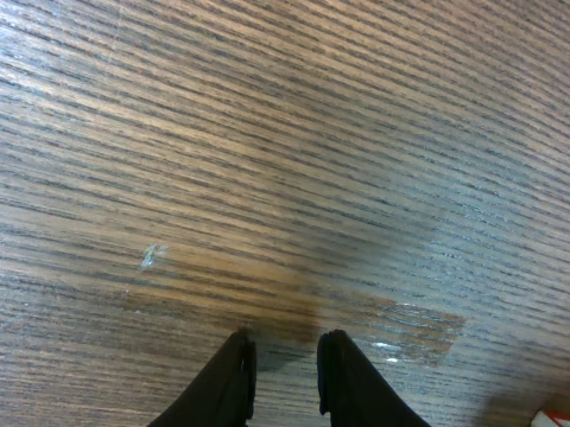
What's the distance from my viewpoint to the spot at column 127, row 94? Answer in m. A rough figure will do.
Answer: Close to 0.08m.
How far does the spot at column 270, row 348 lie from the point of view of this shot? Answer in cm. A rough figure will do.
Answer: Maybe 10cm.
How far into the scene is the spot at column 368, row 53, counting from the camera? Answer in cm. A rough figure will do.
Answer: About 9cm.
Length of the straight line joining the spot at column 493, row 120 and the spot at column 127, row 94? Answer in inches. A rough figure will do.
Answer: Looks like 3in.
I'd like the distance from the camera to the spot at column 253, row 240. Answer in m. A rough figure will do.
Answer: 0.09m, roughly.
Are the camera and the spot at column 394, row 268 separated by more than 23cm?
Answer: No
